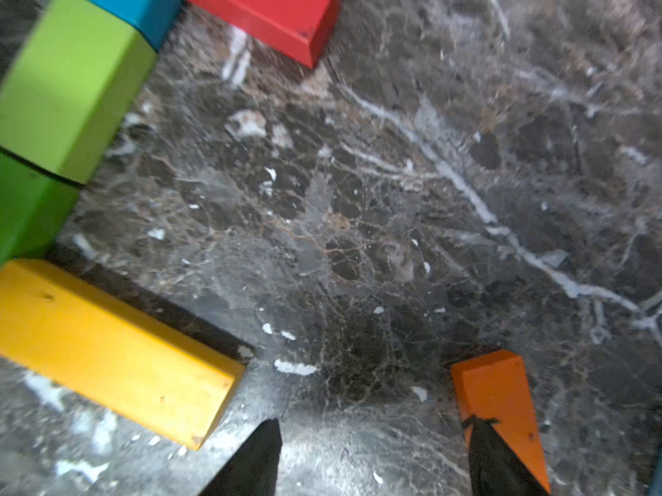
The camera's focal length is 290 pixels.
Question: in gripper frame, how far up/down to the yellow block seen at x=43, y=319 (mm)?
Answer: You'd move 25 mm up.

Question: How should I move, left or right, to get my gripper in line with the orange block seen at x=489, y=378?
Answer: Right.

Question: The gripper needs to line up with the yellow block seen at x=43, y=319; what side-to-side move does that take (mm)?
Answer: 120 mm to the left, more or less.

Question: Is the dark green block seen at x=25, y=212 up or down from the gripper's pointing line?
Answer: The gripper should go up.

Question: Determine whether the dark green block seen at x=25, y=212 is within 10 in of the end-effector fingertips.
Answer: Yes.

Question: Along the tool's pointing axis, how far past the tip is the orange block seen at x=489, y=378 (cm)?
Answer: 3 cm forward.

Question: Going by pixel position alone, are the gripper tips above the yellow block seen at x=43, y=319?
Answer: No.

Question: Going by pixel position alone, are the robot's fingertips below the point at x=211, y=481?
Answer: No.

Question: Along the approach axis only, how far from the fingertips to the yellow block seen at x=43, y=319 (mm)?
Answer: About 24 mm, forward only.

